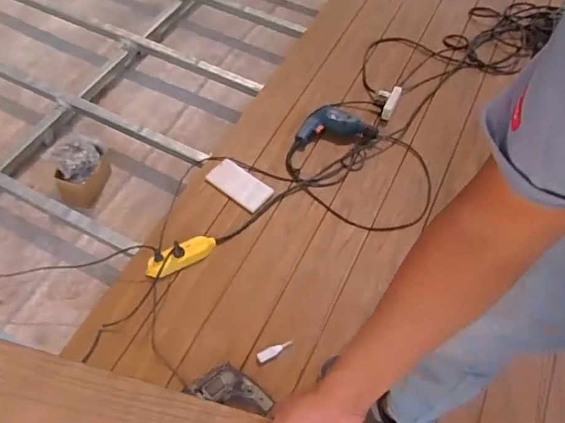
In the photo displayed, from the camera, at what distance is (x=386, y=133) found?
5.494ft

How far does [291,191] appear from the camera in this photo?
1524 mm

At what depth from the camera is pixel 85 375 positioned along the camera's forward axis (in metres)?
0.56

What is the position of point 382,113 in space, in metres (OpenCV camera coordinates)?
(0.334, -0.329, 1.710)

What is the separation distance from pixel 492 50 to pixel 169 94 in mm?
1234

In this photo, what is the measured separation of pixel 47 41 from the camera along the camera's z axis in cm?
203.7

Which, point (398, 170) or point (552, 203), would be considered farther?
point (398, 170)

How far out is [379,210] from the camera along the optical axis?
4.954 ft

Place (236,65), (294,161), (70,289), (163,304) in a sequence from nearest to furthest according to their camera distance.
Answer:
(163,304) → (70,289) → (294,161) → (236,65)

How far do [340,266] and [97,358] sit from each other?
0.69 metres

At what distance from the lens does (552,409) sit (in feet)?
3.85

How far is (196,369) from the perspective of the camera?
1.22 meters

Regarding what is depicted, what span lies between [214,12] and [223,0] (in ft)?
0.22

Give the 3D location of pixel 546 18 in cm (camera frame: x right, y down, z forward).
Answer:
(100.5, -73.8, 199.9)

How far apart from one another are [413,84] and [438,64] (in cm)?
17.6

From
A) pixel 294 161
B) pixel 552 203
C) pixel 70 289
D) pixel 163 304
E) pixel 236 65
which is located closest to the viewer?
pixel 552 203

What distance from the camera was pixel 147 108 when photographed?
187.5cm

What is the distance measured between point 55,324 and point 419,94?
140.4 centimetres

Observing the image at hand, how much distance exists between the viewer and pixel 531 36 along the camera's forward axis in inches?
77.75

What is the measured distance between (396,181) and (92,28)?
1323mm

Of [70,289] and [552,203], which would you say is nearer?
[552,203]

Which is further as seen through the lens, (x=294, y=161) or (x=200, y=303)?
(x=294, y=161)

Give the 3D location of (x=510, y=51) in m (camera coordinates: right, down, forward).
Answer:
(0.848, -0.599, 1.940)
